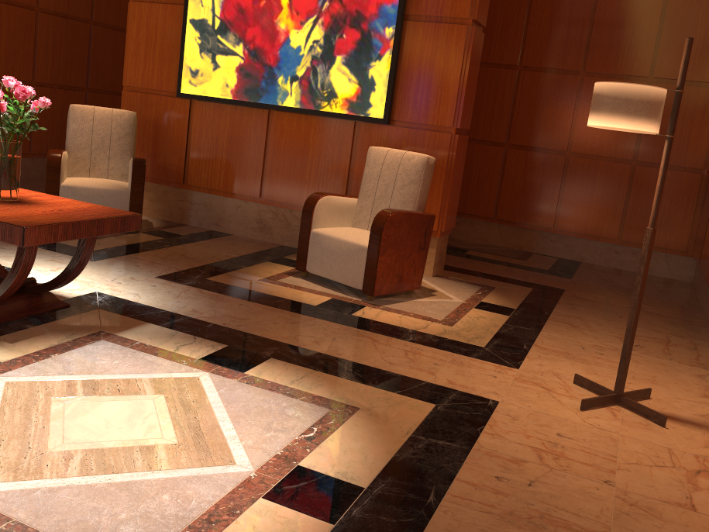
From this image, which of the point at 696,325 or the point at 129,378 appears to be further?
the point at 696,325

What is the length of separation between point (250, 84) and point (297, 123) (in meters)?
0.52

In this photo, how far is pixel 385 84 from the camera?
5.22m

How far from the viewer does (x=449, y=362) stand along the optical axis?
3.49 metres

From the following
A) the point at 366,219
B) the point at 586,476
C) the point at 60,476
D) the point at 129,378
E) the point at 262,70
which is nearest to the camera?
the point at 60,476

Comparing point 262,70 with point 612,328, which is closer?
point 612,328

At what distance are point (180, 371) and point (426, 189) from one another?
7.80 ft

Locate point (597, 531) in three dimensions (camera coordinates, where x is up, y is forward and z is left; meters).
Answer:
(-0.81, 2.15, -0.74)

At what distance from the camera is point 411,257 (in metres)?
4.62

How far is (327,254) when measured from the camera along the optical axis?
464 cm

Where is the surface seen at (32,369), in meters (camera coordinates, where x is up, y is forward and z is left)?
(-0.41, 2.75, 1.28)

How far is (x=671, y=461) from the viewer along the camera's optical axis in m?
2.70

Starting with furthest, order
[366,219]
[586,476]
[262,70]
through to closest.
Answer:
[262,70] > [366,219] > [586,476]

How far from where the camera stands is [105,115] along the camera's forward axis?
571 centimetres

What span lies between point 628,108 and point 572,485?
5.06ft

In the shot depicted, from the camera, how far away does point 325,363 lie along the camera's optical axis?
10.7 ft

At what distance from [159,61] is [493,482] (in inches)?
198

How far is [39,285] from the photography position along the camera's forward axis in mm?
3493

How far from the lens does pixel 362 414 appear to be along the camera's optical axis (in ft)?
9.02

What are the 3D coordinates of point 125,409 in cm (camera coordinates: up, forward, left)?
(-52, 253, 84)

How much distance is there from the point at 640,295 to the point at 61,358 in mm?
2535

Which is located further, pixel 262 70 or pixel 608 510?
pixel 262 70

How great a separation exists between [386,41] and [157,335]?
118 inches
